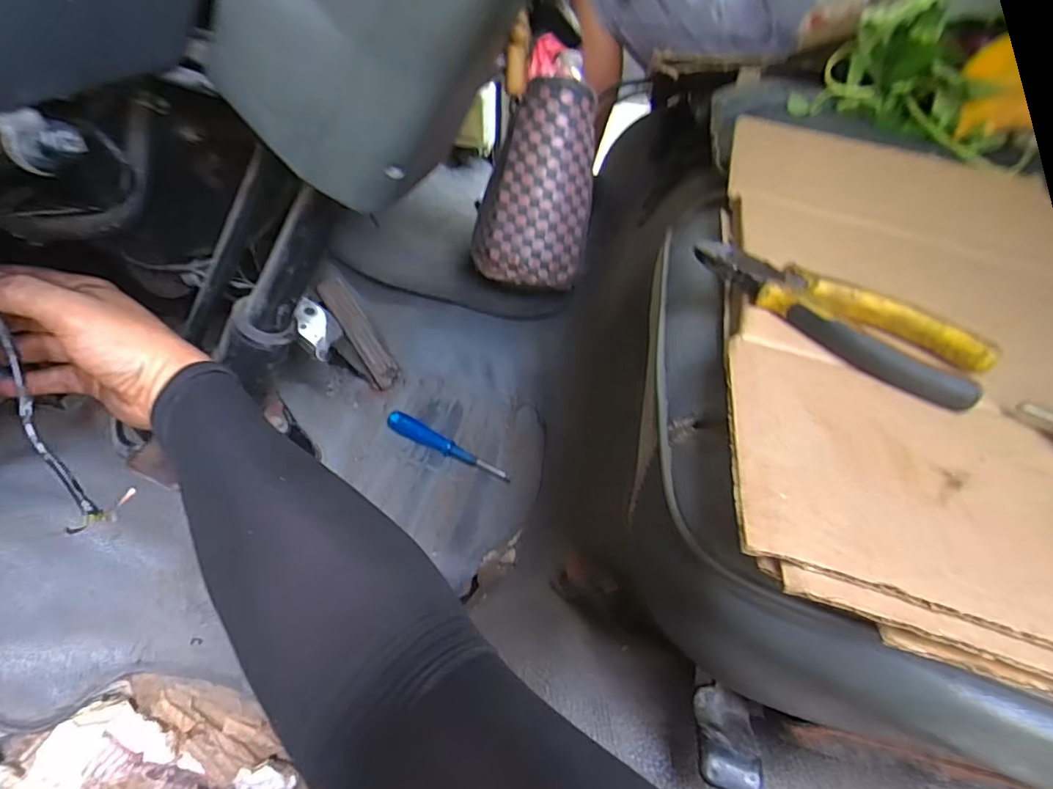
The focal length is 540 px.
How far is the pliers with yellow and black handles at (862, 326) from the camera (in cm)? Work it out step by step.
Edges: (694, 254), (976, 378)
Actual size across the line of sight ≈ 16.7 cm
Size in pixels = √((976 - 694)² + (378 - 254)²) = 308 px
Depth = focal length · actual size / size in pixels = 540 · 16.7 / 308 = 29.3 cm
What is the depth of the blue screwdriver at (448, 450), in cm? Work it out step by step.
Edges: (387, 417), (510, 479)
Actual size across the line of sight ≈ 18.7 cm
Size in pixels = √((510 - 387)² + (479 - 417)²) = 138 px
Depth = focal length · actual size / size in pixels = 540 · 18.7 / 138 = 73.2 cm
